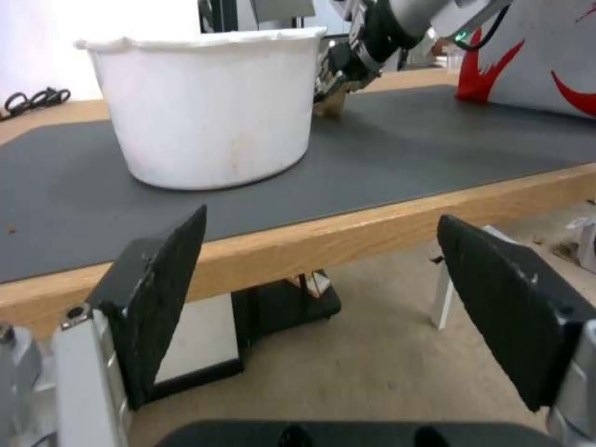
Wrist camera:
viewer distance to the bowl near (211, 106) = 23.4 cm
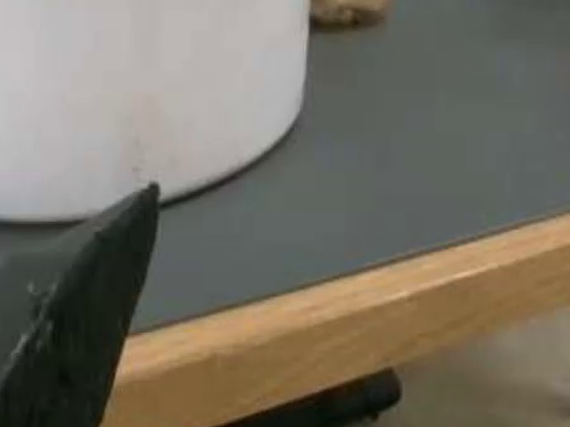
viewer distance to the point at (289, 218) = 25.8 cm
